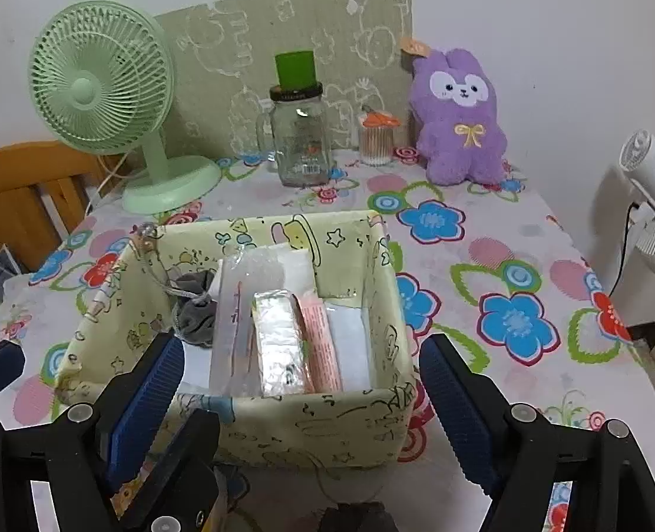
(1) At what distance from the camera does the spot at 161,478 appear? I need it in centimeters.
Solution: 7.5 centimeters
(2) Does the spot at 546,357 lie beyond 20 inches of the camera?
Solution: no
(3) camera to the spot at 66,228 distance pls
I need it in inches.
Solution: 27.5 inches
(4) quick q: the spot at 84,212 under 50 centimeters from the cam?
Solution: no
